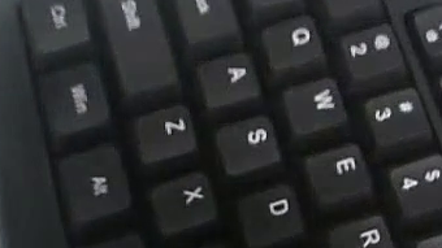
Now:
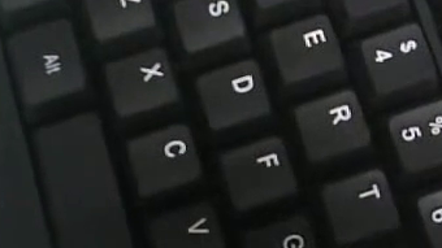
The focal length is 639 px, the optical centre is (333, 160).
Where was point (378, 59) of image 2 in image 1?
[406, 186]
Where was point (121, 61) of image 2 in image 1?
[165, 185]
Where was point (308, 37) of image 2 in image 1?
[340, 164]
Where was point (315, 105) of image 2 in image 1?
[347, 229]
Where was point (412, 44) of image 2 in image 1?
[437, 173]
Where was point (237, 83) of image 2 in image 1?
[273, 207]
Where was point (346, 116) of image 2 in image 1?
[376, 240]
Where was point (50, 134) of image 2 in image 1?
out of view
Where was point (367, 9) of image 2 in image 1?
[394, 140]
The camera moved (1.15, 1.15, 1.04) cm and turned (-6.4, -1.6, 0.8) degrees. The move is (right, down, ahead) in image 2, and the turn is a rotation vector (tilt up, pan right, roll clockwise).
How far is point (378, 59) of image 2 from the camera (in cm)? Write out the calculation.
Same point in image 1: (406, 186)
Lens distortion: small
Without the rotation = (406, 186) rotated by (6.4, 1.6, -0.8) degrees = (424, 113)
Disparity in y = 113 - 59 = 54 px
Pixels from centre = 113 - 160 = -47 px
Depth = (focal length * move down - pixels from centre * move ahead) / disparity = (639 * 1.15 - (-47) * 1.04) / 54 = (734.85 - (-48.88)) / 54 = 783.73 / 54 = 14.5 cm
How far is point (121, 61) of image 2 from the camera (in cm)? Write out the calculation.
Same point in image 1: (165, 185)
Lens distortion: small
Without the rotation = (165, 185) rotated by (6.4, 1.6, -0.8) degrees = (184, 116)
Disparity in x = 184 - 121 = 63 px
Pixels from centre = 184 - 333 = -149 px
Depth = (focal length * move right - pixels from centre * move ahead) / disparity = (639 * 1.15 - (-149) * 1.04) / 63 = (734.85 - (-154.96)) / 63 = 889.81 / 63 = 14.1 cm
